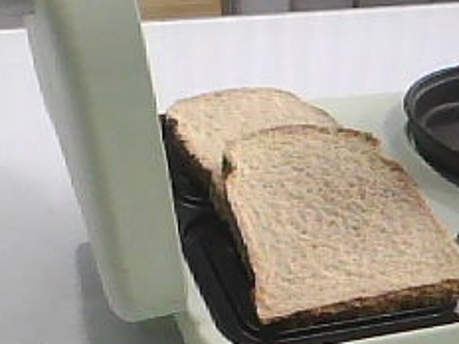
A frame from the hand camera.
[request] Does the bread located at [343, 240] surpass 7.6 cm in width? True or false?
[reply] True
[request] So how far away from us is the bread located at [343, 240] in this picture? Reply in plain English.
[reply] The bread located at [343, 240] lies at roughly 48.5 cm from the camera.
